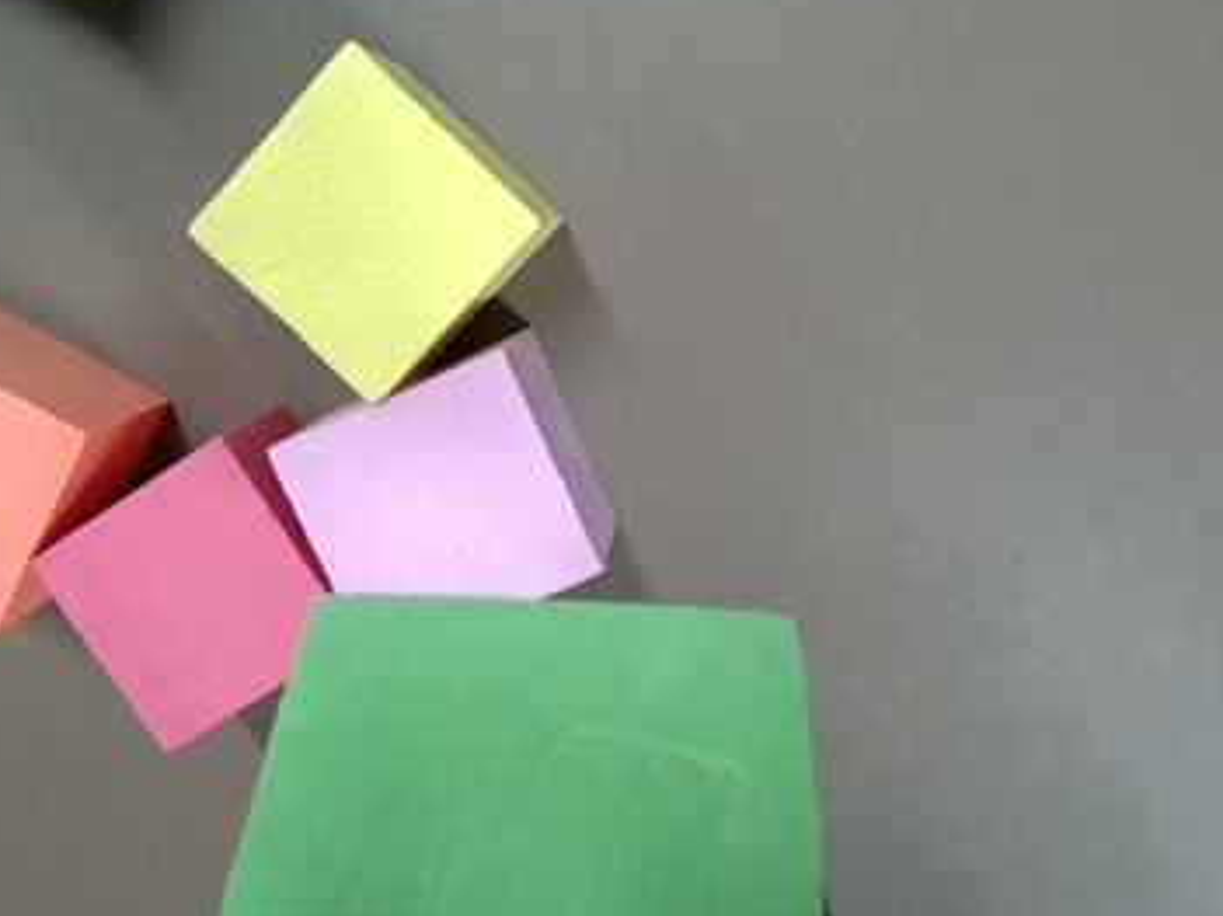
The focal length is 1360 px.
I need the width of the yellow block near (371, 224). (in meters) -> 0.060 meters.
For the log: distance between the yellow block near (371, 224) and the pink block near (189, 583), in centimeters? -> 10.0 centimeters.
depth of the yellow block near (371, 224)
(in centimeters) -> 31.1 centimeters.
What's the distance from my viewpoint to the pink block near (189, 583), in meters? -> 0.332 meters.
